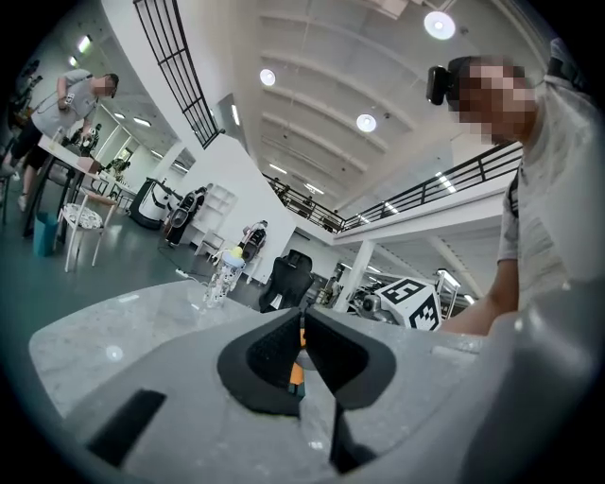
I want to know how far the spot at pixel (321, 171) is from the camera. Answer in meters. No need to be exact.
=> 7.62m
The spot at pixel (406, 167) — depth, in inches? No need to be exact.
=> 152in
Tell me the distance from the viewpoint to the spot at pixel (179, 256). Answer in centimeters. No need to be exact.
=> 235cm
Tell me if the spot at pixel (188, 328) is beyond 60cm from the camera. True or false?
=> false
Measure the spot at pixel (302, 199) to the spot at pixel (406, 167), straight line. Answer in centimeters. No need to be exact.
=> 452cm
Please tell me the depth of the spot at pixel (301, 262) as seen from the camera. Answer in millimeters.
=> 1554mm
